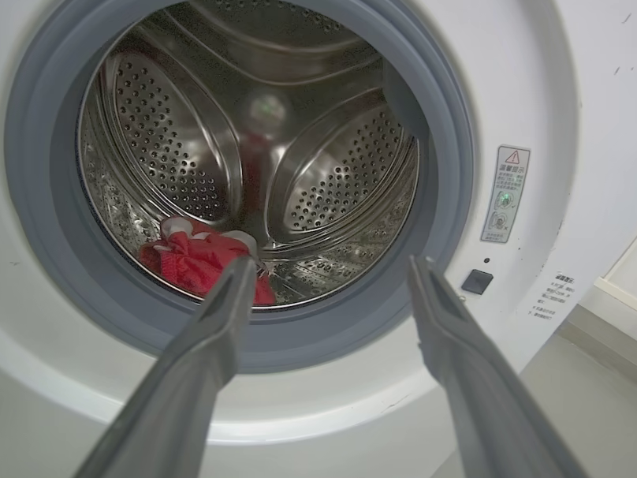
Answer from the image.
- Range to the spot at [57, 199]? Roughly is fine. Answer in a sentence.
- The depth is 30 centimetres.
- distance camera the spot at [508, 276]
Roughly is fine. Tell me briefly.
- 35 centimetres or so.
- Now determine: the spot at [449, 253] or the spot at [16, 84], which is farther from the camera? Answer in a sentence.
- The spot at [449, 253] is further.
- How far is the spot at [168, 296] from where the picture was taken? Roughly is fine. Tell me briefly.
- About 42 centimetres.
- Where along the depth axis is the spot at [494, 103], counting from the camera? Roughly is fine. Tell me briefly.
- About 27 centimetres.
